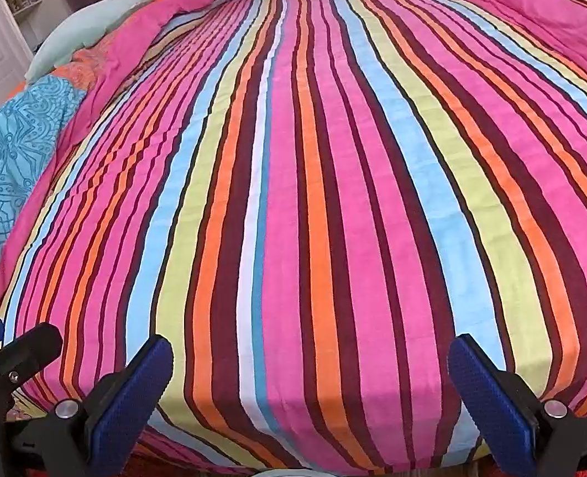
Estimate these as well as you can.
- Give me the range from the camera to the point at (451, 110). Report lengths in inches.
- approx. 13.2 inches
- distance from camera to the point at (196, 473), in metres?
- approx. 0.479 metres
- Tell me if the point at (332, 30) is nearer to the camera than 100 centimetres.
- yep
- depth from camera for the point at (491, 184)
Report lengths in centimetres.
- approx. 25.7 centimetres
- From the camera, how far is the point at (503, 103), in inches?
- approx. 12.6 inches
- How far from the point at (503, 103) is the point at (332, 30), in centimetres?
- approx. 41.6 centimetres
